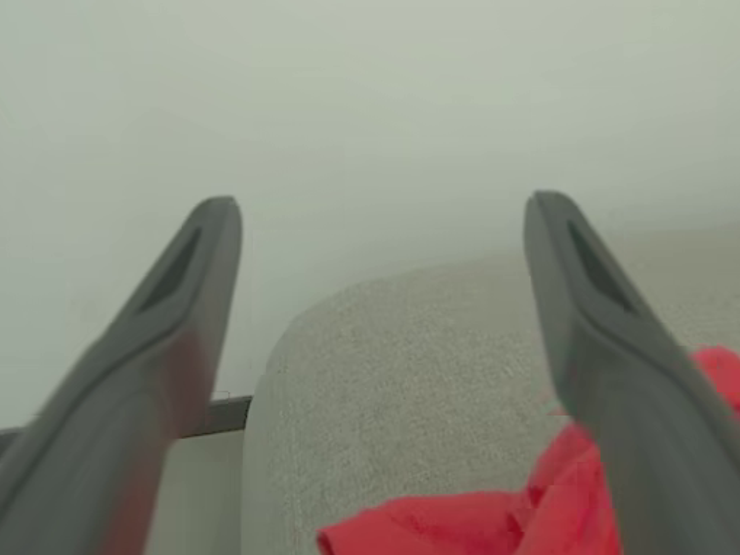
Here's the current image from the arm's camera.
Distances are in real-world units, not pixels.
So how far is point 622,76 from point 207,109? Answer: 16.5 inches
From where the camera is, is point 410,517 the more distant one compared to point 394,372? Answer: nope
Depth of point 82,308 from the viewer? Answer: 31.0 inches
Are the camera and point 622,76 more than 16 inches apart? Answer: yep
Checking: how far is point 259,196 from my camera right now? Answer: 29.1 inches
